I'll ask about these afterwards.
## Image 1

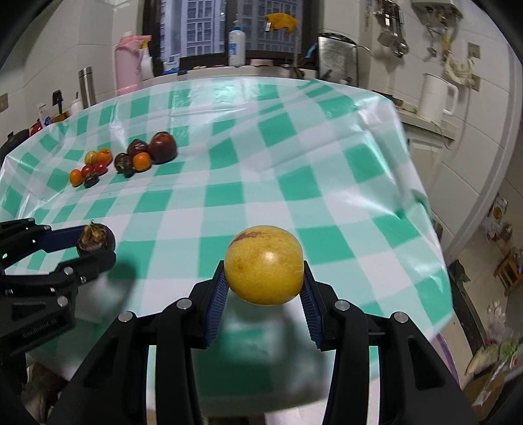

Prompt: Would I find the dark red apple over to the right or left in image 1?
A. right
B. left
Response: B

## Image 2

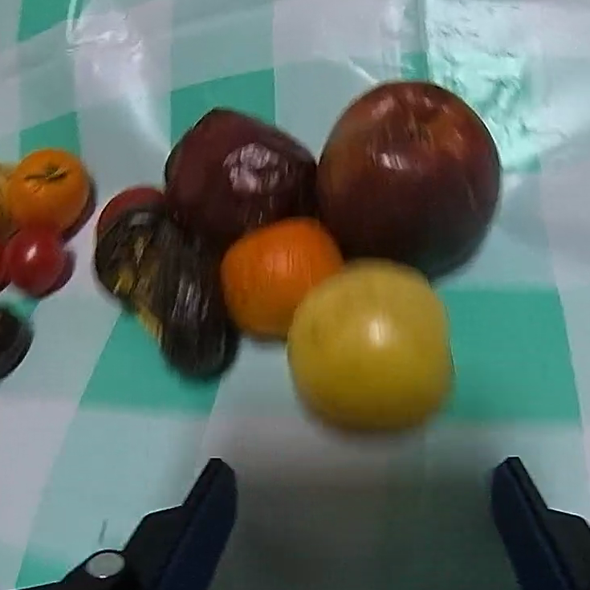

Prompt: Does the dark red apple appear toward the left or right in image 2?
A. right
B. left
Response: A

